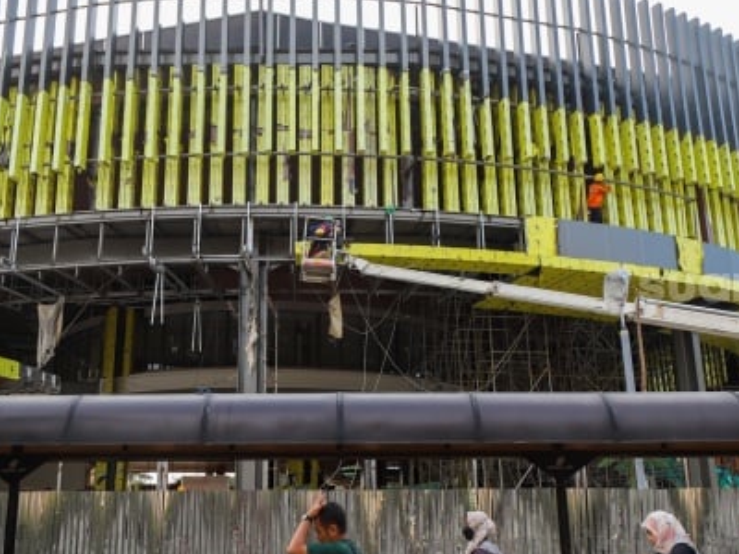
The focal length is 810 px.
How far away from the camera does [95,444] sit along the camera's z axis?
661 centimetres

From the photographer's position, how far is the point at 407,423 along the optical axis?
6.76 metres

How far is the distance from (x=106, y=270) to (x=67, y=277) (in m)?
1.31

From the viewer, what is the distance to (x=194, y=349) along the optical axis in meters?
26.8

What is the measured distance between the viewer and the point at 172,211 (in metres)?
20.3

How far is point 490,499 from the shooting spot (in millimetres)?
8272

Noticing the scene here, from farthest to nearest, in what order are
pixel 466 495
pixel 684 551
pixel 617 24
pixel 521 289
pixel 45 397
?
pixel 617 24 → pixel 521 289 → pixel 466 495 → pixel 45 397 → pixel 684 551

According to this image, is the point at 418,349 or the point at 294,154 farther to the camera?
the point at 418,349

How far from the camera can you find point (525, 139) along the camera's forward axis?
23.0 meters

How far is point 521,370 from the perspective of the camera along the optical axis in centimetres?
2596

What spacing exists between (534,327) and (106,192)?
44.2ft

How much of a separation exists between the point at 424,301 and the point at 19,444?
18645 mm

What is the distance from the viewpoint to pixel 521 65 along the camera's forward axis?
23.7 meters

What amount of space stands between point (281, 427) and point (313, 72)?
16887mm

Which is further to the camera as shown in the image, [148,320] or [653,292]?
[148,320]

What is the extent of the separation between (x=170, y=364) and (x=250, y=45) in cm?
1105

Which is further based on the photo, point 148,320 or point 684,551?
point 148,320

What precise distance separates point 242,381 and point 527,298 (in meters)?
7.19

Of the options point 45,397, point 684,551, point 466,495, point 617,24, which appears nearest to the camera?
point 684,551

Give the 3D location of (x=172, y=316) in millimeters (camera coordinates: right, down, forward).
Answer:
(-6599, 1332, 26969)

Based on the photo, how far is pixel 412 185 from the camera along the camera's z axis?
2242cm

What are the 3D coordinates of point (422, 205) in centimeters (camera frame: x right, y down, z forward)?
(141, -192, 2201)

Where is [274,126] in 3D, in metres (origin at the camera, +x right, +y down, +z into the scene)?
(-2.55, -4.03, 21.72)
